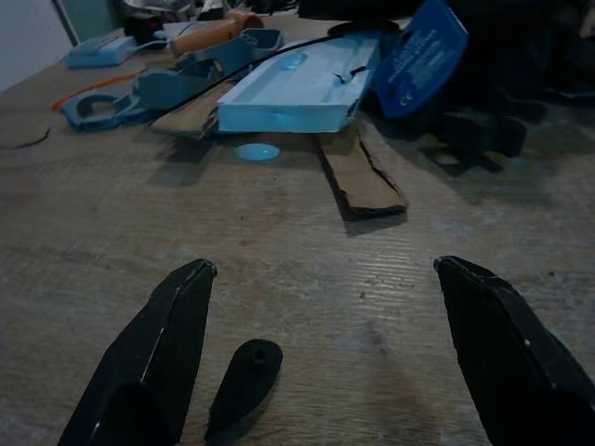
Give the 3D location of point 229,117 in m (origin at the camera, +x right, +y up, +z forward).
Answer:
(-0.054, 0.076, 0.279)

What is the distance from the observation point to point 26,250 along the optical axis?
22.3 cm

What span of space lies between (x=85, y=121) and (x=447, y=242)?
0.33m

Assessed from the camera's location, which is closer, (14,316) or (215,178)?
(14,316)

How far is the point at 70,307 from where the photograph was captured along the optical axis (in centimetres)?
18.6

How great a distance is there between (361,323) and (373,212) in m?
0.07

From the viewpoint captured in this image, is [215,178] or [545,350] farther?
[215,178]

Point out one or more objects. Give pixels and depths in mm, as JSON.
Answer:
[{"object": "card strip", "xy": [359, 176], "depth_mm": 241}]

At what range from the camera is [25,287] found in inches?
7.85

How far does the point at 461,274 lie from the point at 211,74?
1.060ft

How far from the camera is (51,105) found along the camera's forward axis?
404mm

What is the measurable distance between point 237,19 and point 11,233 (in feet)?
1.18

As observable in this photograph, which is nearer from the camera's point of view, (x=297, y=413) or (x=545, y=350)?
(x=545, y=350)

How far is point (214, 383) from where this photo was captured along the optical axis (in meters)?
0.15

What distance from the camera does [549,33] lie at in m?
0.23

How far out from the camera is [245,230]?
0.22m

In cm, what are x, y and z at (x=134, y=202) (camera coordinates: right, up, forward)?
(-11.2, 1.2, 25.2)

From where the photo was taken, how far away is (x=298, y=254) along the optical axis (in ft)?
0.66
